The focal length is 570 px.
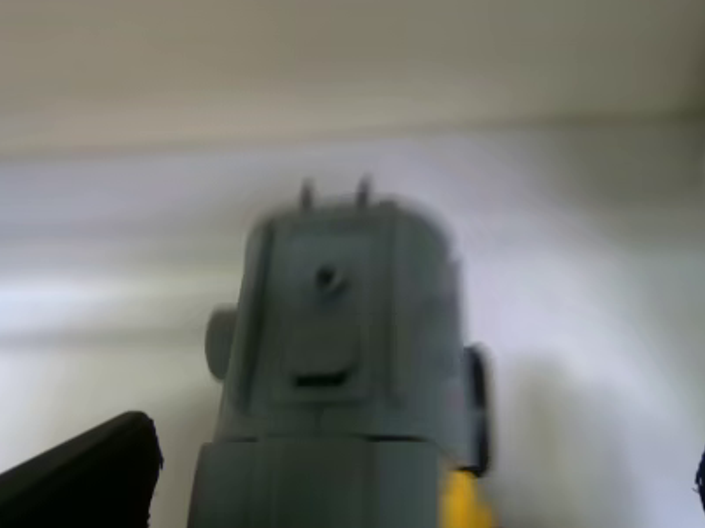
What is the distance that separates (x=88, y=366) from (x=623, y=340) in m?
0.161

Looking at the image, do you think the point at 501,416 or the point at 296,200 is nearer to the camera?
the point at 501,416

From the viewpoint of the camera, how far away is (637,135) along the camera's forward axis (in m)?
0.196

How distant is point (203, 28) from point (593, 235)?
139 millimetres

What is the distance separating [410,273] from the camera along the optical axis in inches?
4.16

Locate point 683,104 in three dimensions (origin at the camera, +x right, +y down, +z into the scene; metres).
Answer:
(0.118, -0.057, 0.194)

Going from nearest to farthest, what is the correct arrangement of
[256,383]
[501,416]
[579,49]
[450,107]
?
1. [256,383]
2. [501,416]
3. [579,49]
4. [450,107]

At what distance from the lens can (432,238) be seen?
11.8 cm

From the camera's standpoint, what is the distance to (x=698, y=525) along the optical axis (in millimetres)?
127

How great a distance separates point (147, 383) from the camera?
0.172 m

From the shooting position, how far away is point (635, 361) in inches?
5.97

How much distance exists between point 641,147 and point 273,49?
130 mm

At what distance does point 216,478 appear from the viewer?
3.40 inches

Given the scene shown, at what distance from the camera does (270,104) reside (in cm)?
20.6

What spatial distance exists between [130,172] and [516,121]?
14.7cm

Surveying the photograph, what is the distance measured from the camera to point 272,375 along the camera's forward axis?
9.3cm

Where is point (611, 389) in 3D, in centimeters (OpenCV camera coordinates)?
(7.1, 3.4, 14.9)

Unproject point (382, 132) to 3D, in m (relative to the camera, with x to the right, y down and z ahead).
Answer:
(0.012, -0.049, 0.214)

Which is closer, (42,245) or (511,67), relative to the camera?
(511,67)

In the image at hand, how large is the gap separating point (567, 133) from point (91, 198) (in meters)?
0.177

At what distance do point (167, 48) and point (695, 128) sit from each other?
183mm

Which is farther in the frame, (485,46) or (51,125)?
(51,125)

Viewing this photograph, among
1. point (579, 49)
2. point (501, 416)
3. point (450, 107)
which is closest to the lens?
point (501, 416)
